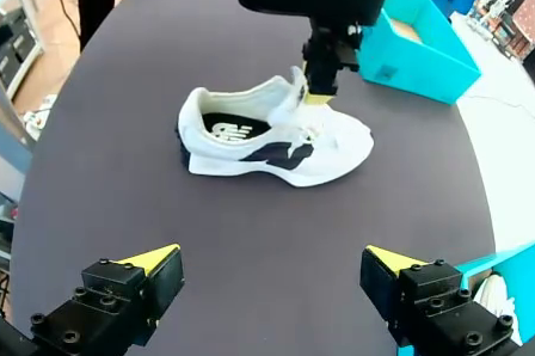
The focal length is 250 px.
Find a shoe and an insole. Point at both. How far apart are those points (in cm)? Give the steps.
Shoe: at (284, 152), depth ≈ 31.4 cm
Insole: at (226, 127), depth ≈ 34.5 cm
Offset across the image ≈ 8.7 cm
Depth offset = 34.5 - 31.4 = 3.1 cm
Straight-line distance = √(offset across the image² + depth offset²) = √(8.7² + 3.1²) = 9.2 cm
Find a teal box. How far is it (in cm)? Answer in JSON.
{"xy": [436, 68], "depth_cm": 44.6}
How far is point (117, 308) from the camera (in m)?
0.055
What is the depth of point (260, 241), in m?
0.328
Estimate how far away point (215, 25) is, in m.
0.505
